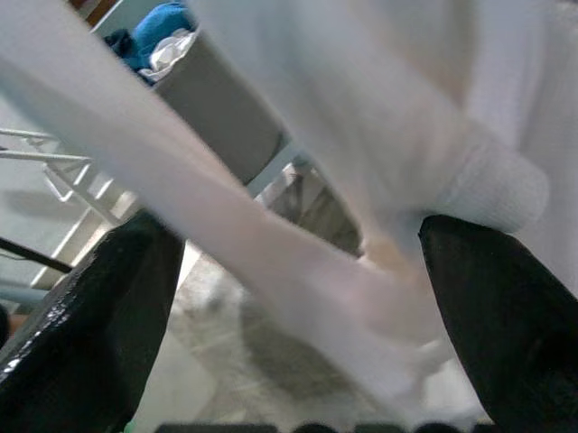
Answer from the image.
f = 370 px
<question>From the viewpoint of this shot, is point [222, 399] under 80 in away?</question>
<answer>yes</answer>
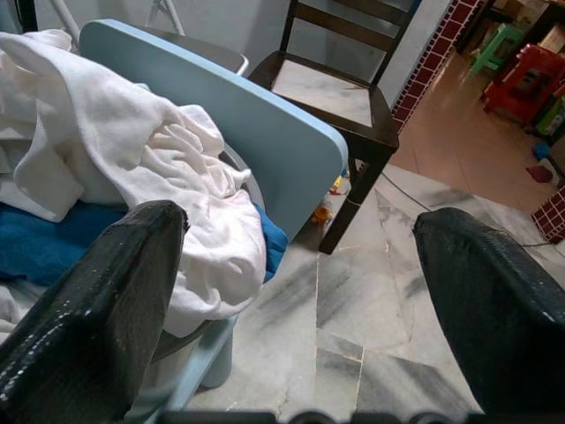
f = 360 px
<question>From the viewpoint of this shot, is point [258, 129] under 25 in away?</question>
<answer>yes</answer>
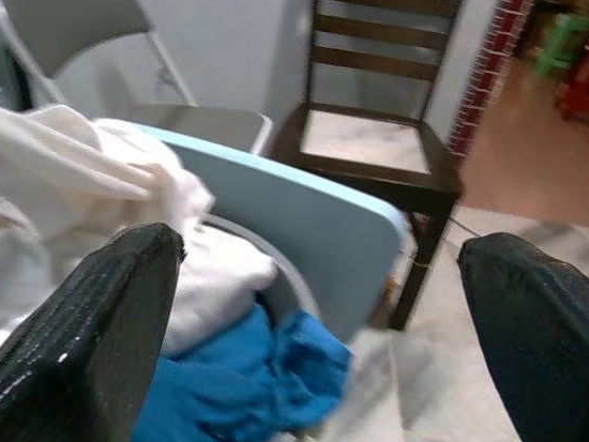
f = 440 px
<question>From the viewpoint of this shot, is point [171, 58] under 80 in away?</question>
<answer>yes</answer>
